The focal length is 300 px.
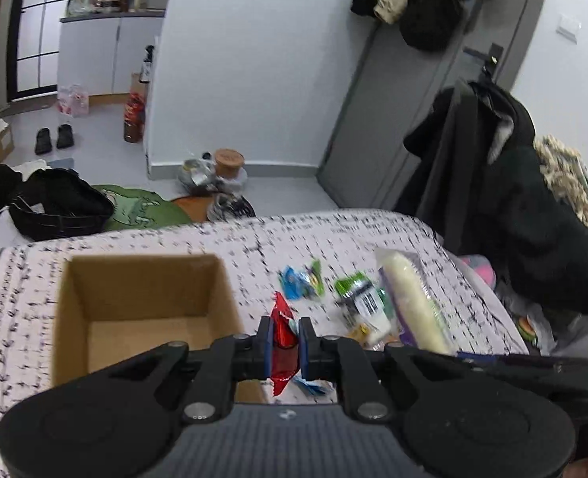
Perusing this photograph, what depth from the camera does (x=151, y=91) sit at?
1.070 m

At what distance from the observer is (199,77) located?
42.65 inches

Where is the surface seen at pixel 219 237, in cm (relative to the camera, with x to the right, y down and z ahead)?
(-10.8, -0.3, 42.1)

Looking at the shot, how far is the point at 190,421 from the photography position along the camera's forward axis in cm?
5.3

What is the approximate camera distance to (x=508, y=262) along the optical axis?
0.474 meters

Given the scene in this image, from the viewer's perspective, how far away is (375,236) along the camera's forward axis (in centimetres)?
52.4

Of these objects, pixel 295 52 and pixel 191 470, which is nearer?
pixel 191 470

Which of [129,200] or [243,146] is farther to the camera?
[243,146]

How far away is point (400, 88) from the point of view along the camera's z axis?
1105 millimetres

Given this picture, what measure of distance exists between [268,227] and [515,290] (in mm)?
516

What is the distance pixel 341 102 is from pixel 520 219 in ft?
3.961

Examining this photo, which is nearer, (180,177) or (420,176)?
(420,176)

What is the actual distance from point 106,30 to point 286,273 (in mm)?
2315

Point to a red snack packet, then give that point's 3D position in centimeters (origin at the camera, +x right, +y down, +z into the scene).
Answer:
(284, 338), at (-0.5, 4.7, 13.3)

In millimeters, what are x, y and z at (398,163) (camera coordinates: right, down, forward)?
(447, -326, 1185)

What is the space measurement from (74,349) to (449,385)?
10.86 inches

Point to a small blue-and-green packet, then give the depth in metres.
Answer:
[301, 282], 0.378 metres

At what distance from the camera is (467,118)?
45.5 centimetres

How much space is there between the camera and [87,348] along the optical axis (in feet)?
0.771

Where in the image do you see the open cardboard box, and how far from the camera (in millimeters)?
(139, 302), 273 millimeters
